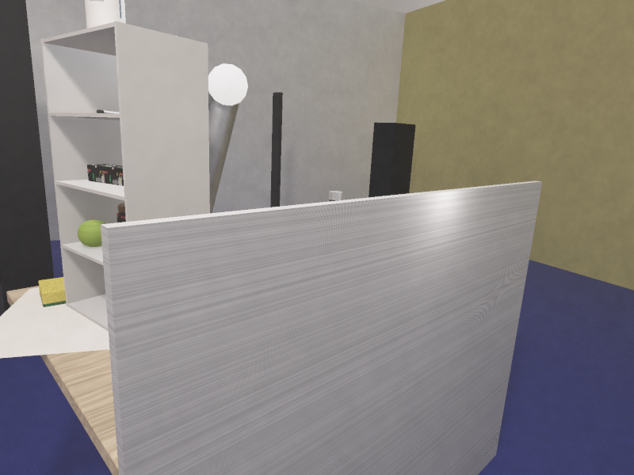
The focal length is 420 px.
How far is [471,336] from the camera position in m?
1.09

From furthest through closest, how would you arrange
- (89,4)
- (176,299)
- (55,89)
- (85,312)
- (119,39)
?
(85,312)
(55,89)
(89,4)
(119,39)
(176,299)

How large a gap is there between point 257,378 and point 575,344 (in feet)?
7.39

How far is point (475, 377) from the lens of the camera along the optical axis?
3.812 ft

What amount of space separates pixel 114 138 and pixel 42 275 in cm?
137.0

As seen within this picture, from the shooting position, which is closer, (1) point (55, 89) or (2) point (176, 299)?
(2) point (176, 299)

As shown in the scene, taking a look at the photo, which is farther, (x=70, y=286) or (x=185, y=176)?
(x=70, y=286)

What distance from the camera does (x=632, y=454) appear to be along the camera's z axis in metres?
1.47

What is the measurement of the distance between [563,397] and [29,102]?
2620 millimetres

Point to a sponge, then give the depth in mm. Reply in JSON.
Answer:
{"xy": [52, 291], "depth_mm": 996}

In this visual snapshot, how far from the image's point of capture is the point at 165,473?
0.52 m

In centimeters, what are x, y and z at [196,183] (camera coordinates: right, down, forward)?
(-24.7, -11.2, 87.2)

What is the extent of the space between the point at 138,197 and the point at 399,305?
20.87 inches

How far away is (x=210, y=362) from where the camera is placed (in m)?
0.53

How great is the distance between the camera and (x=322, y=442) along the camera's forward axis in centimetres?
73.4

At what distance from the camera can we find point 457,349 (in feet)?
3.43

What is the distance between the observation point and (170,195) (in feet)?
2.72

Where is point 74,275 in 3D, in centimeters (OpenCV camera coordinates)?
(-57.2, 8.9, 100.2)
